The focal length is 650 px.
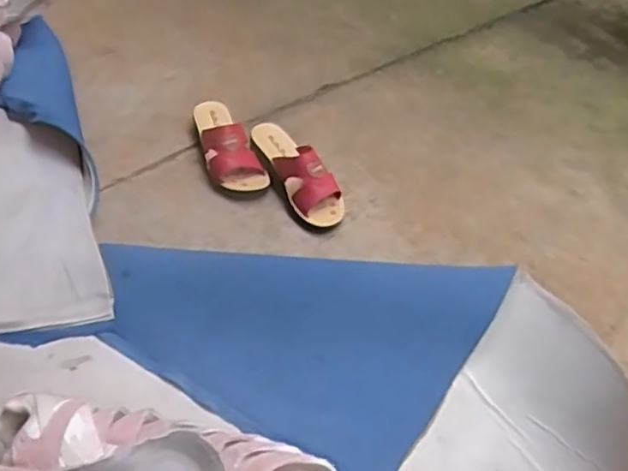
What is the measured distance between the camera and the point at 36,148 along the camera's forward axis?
100.0 cm

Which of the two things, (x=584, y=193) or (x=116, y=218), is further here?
(x=584, y=193)

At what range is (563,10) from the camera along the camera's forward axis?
152.2 cm

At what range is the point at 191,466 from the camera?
0.540 m

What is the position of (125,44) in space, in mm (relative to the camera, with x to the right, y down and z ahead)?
(-375, -379, 1275)

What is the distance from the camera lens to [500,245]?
1037 millimetres

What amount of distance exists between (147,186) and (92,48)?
0.380 meters

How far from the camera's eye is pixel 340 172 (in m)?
1.103

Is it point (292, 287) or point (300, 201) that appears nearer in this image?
point (292, 287)

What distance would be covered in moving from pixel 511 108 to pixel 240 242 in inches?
24.41

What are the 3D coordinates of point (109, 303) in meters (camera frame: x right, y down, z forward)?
(-0.280, 0.093, 0.875)

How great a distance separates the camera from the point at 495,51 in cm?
139.5

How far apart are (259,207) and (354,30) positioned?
1.895ft

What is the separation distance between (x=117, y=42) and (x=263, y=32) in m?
0.301

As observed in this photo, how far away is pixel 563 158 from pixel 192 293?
725mm

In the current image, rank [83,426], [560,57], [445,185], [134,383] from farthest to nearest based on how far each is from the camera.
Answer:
[560,57] → [445,185] → [134,383] → [83,426]

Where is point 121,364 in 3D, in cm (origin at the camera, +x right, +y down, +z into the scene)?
(-25.3, 16.9, 84.0)

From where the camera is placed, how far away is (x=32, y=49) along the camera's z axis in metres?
1.128

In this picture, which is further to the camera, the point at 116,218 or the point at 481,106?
the point at 481,106

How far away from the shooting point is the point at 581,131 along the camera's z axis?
1246 mm

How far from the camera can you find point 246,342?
851 millimetres

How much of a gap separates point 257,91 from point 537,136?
20.75 inches

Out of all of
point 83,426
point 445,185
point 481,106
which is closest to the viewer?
point 83,426
